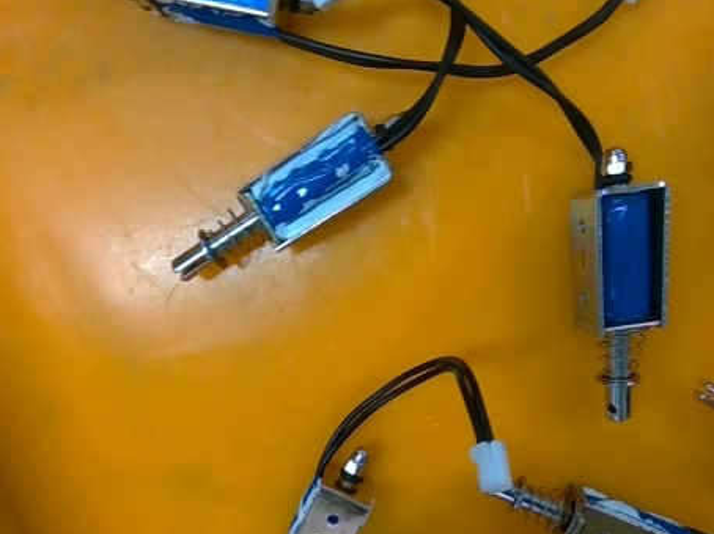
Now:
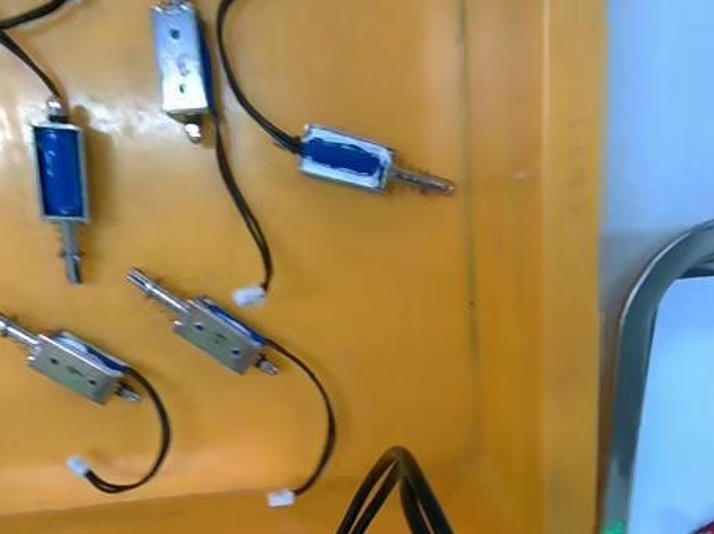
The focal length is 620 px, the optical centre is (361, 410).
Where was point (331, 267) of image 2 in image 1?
out of view
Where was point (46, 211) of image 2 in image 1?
[605, 318]
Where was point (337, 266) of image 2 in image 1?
out of view
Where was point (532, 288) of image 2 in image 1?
out of view
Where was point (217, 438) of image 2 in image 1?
out of view
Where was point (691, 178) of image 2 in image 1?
out of view
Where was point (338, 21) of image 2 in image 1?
out of view
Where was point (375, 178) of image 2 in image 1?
out of view
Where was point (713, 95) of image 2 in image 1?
out of view
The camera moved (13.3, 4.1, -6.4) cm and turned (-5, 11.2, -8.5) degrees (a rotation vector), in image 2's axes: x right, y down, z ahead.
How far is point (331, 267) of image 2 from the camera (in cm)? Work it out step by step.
In image 1: out of view, so can't triangulate
Depth ~ 22.6 cm
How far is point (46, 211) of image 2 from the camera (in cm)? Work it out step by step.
In image 1: (605, 318)
Lens distortion: small
Corrected for the turn = (605, 318) rotated by (5, -11.2, 8.5) degrees = (490, 296)
Disparity in x = 490 - 46 = 444 px
Pixels from centre = 490 - 361 = 129 px
Depth = (focal length * move right - pixels from centre * move ahead) / disparity = (620 * 13.3 - 129 * (-6.4)) / 444 = (8246 - (-825.6)) / 444 = 9071.6 / 444 = 20.4 cm
